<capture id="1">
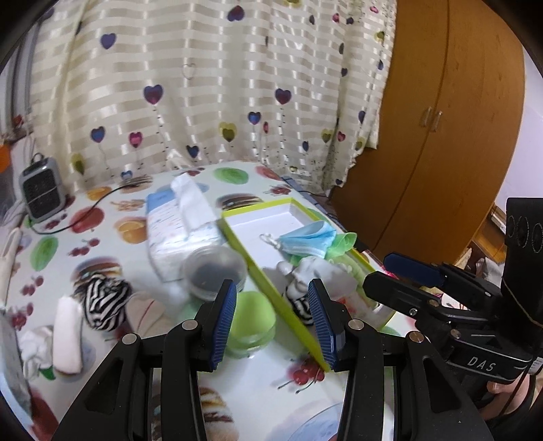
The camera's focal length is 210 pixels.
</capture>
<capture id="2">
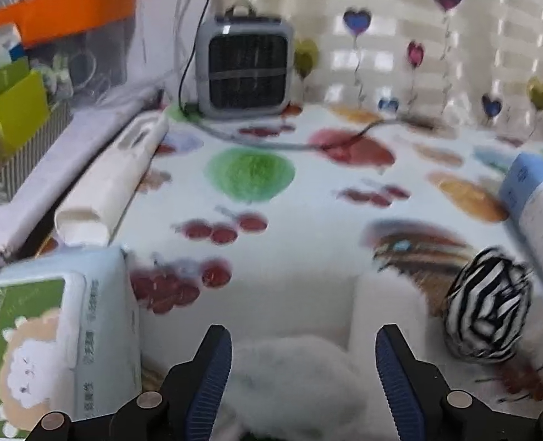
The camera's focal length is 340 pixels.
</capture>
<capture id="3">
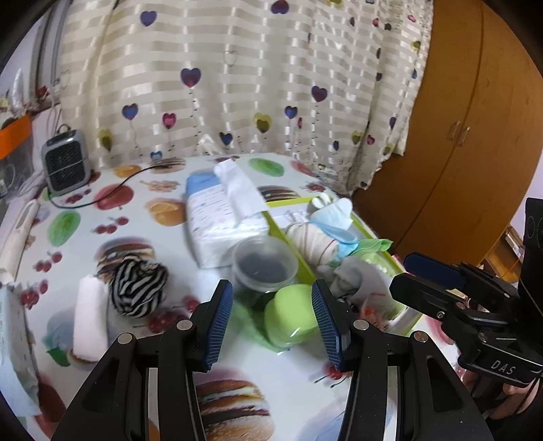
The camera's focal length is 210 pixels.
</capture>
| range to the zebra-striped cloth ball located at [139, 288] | 19 cm |
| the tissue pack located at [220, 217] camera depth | 23 cm |
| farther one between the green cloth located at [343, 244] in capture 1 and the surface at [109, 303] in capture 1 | The green cloth located at [343, 244] in capture 1 |
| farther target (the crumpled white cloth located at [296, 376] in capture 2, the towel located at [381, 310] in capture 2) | The towel |
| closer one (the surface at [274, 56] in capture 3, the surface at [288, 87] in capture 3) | The surface at [274, 56] in capture 3 |
